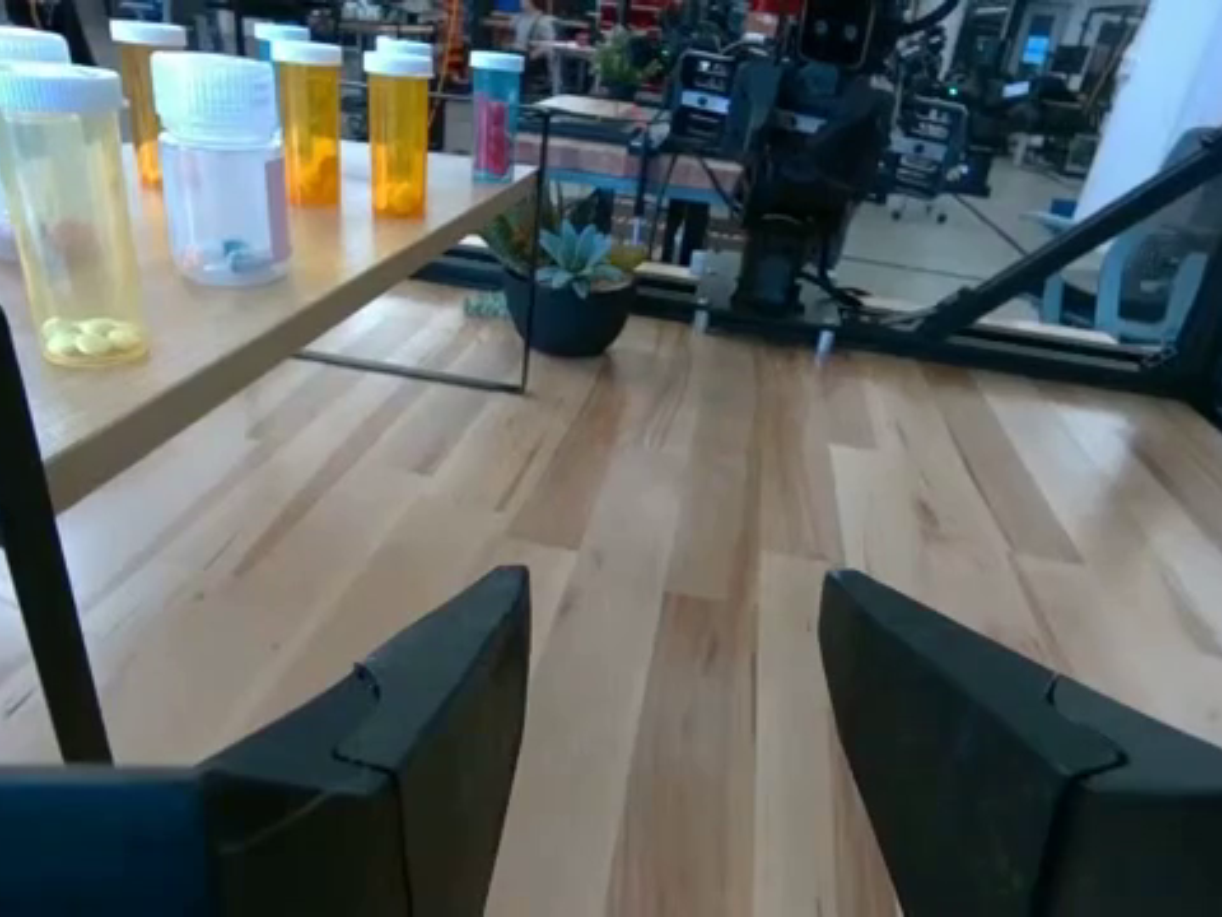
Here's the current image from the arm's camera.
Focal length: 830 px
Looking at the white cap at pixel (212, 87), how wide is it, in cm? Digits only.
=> 2.2
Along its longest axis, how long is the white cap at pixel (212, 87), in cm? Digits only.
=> 3.1
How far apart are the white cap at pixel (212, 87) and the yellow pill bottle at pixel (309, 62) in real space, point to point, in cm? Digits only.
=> 11.5
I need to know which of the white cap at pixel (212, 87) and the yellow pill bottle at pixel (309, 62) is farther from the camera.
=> yellow pill bottle
